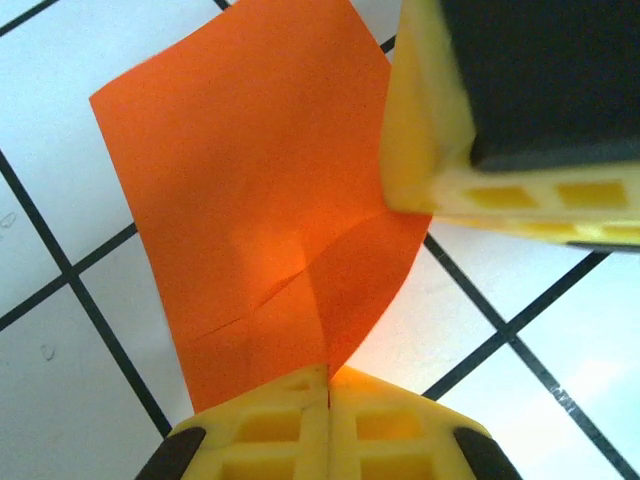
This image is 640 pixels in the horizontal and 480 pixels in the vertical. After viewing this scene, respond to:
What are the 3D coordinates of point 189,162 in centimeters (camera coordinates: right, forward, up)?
(-4.5, 13.7, 2.8)

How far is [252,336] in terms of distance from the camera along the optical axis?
12.3 centimetres

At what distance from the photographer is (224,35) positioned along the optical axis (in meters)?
0.147

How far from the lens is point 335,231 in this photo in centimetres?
12.9

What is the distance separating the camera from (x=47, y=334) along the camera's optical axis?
0.127m

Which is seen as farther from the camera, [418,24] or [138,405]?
[138,405]

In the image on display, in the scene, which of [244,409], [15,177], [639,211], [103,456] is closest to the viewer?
[639,211]

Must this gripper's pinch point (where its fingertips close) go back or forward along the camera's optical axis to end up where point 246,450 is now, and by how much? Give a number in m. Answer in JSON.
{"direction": "back", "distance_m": 0.035}

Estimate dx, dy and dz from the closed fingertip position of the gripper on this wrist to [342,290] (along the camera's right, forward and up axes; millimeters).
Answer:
(6, 31, 19)

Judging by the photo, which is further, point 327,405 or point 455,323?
point 455,323

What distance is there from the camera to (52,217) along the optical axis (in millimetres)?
135

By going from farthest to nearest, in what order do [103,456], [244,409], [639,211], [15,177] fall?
1. [15,177]
2. [103,456]
3. [244,409]
4. [639,211]

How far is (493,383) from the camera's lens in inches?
4.62

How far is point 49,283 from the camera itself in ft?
0.427

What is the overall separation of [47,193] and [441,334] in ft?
0.463

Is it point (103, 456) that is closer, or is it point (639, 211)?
point (639, 211)

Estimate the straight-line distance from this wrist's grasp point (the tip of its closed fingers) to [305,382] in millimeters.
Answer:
14

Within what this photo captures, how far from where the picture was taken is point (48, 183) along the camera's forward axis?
0.138 metres

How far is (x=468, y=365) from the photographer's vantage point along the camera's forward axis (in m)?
0.119

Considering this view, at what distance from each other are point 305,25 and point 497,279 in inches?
4.43

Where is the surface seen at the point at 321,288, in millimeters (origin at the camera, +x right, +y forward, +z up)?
(1, 125, -15)

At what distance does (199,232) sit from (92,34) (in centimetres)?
9.2

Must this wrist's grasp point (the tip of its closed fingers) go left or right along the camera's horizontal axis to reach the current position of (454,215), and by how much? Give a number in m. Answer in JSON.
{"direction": "right", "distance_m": 0.024}

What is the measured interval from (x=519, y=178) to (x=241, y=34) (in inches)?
5.22

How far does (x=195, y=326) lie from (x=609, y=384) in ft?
0.414

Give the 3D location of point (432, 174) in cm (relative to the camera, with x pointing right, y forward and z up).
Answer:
(1.6, 5.5, 0.9)

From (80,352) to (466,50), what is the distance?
13.5 centimetres
